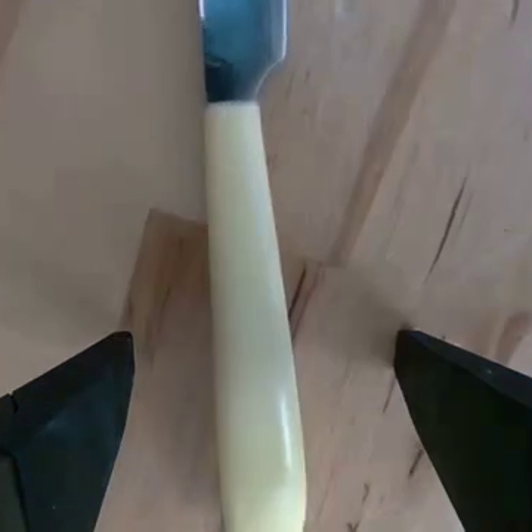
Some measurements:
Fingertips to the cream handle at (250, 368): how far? 13 mm.
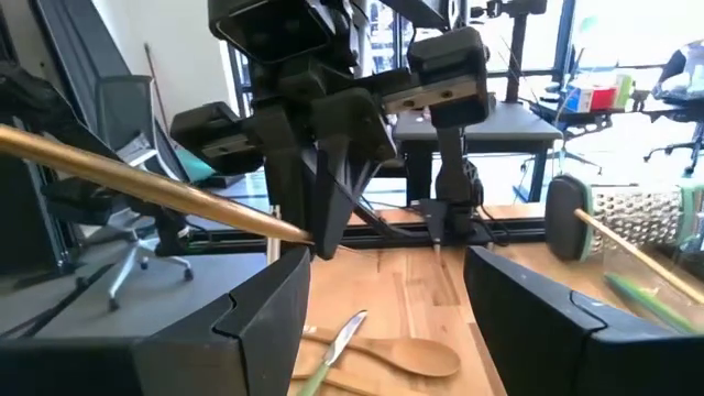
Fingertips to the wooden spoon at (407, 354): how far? 423 mm.
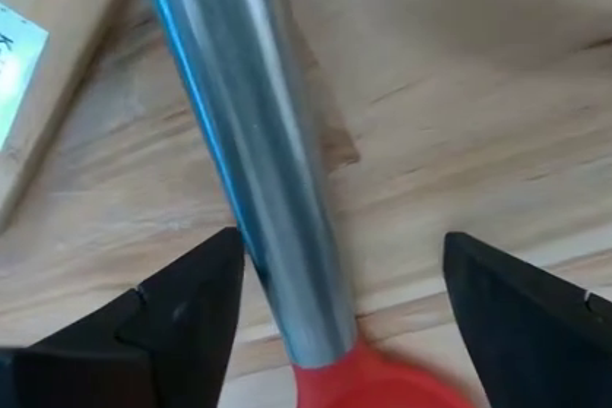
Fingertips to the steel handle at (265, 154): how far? 40 mm.
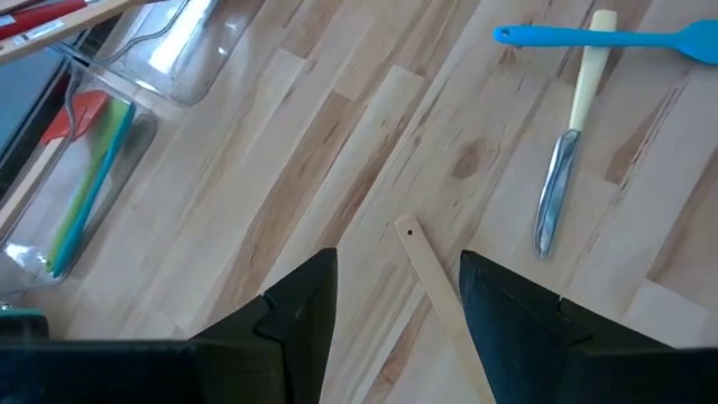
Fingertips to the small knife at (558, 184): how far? 241 mm.
